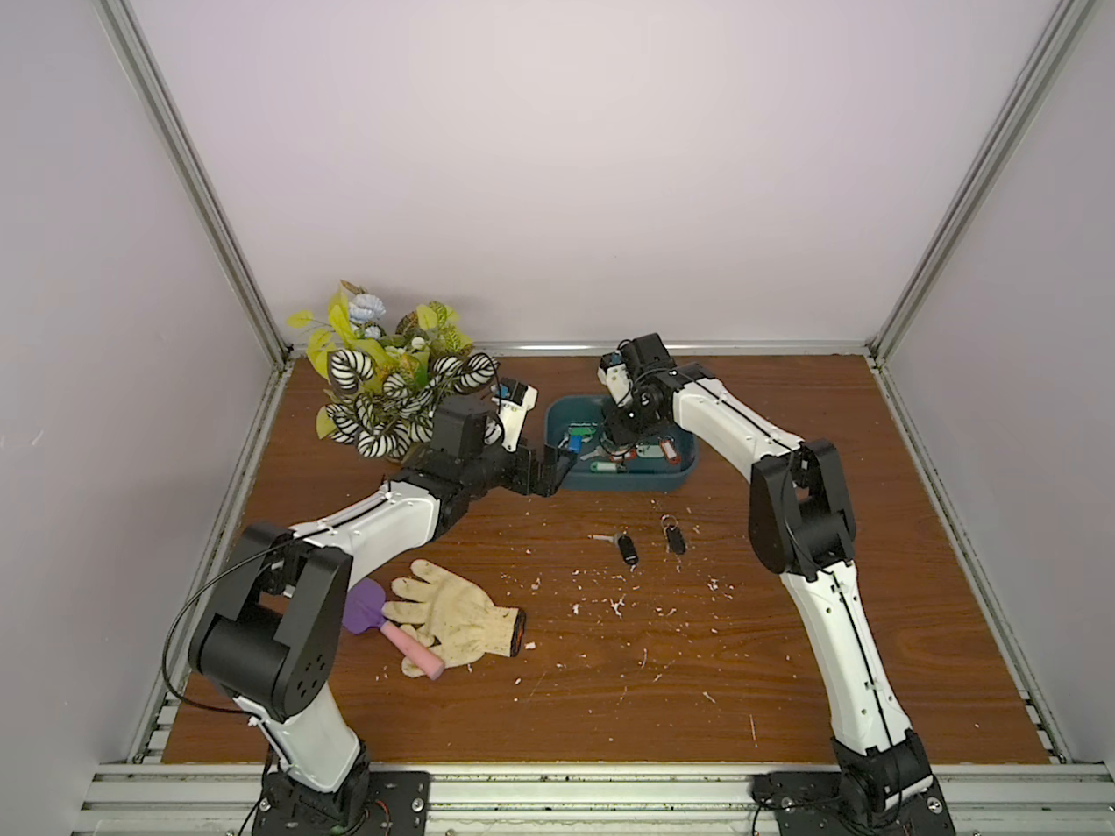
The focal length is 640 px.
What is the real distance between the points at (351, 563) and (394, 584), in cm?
45.4
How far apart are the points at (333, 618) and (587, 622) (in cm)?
48.4
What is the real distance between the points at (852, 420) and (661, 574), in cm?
47.7
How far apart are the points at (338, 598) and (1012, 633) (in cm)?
97.4
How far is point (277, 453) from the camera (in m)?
1.111
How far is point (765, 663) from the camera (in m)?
0.866
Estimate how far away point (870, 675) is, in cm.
65.6
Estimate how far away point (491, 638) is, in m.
0.879
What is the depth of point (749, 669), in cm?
86.7
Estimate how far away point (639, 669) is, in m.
0.856
